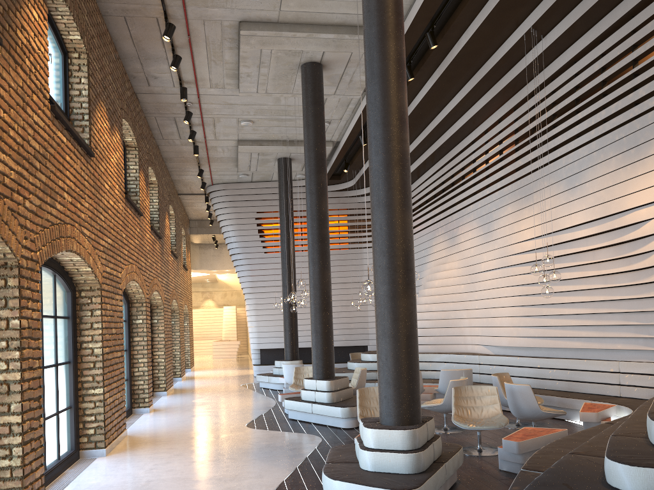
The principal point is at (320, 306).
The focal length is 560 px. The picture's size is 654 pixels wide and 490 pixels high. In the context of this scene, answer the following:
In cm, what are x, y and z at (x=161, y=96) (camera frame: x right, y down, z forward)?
(-307, -406, 1088)

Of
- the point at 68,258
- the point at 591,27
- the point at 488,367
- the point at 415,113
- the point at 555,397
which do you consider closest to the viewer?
the point at 68,258

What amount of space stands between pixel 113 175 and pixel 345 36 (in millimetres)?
4113

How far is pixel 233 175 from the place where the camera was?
661 inches

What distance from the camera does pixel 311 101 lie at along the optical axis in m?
9.38

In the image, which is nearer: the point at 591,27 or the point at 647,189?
the point at 647,189

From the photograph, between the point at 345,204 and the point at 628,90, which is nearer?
the point at 628,90

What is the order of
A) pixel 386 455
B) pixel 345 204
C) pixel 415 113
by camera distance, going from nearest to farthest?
1. pixel 386 455
2. pixel 415 113
3. pixel 345 204

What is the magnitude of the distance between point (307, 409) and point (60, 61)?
602cm

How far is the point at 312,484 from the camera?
571cm

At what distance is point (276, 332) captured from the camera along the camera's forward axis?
1788 cm

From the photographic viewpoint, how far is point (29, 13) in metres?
5.04

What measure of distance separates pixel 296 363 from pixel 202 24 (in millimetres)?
8331

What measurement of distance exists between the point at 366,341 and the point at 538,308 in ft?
27.7

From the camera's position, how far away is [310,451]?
283 inches

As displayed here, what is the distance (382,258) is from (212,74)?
6.75 meters

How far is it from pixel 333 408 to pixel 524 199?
4.69 metres

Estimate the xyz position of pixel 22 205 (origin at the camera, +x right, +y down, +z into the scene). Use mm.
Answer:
(-2521, -846, 4756)

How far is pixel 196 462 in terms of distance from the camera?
6798mm

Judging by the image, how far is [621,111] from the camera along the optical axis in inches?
279

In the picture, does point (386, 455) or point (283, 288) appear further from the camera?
point (283, 288)

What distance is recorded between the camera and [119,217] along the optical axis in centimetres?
880

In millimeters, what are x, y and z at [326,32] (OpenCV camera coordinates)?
(84, -4134, 8518)
